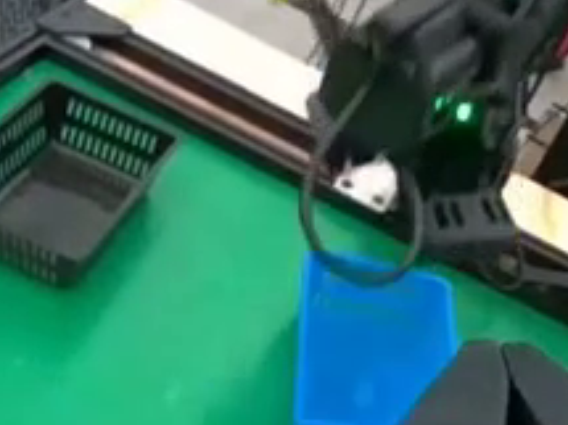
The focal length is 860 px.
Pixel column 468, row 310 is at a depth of 71.7 cm.
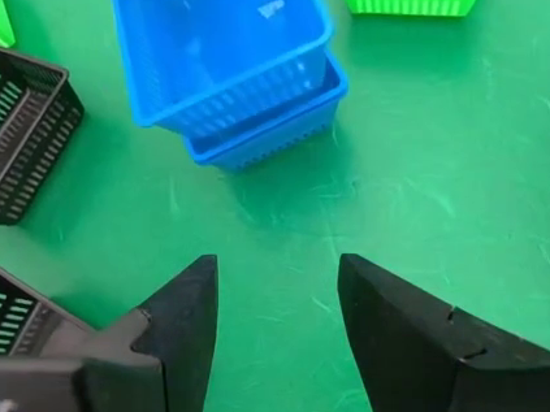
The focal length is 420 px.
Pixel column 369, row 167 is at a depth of 31.2 cm.
